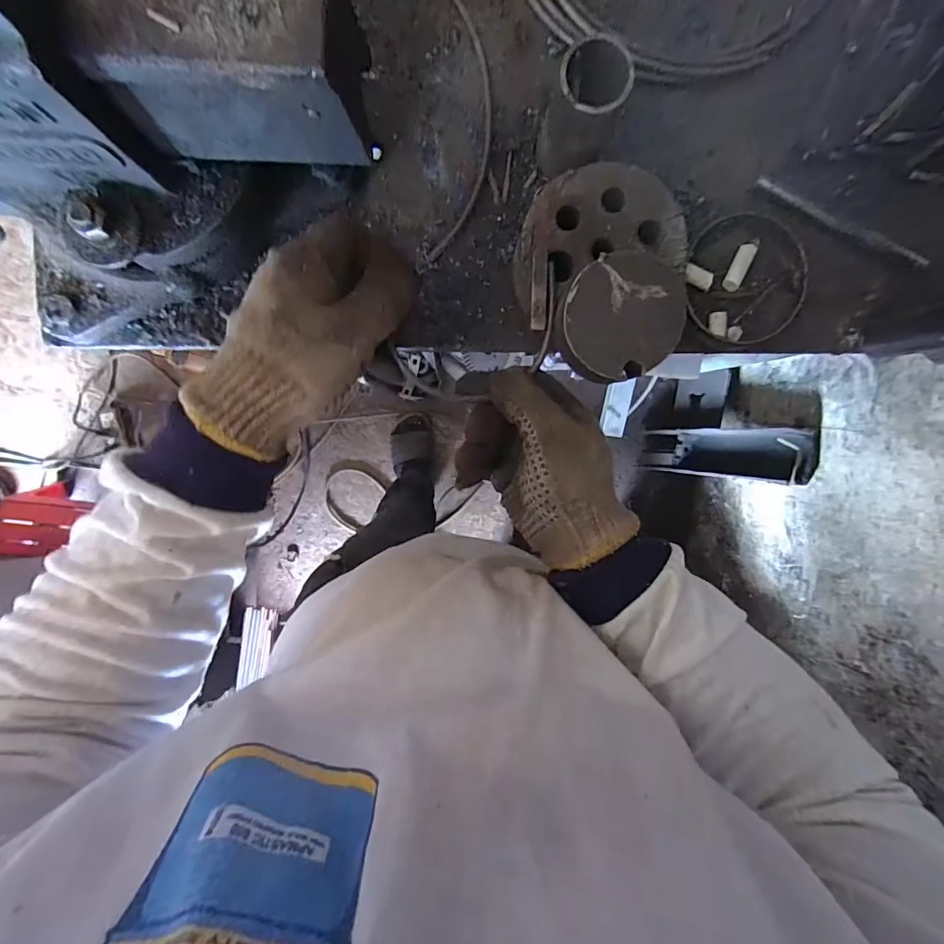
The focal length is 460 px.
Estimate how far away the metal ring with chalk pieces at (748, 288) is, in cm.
33.7
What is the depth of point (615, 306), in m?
0.267
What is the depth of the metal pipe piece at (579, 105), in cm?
28.7
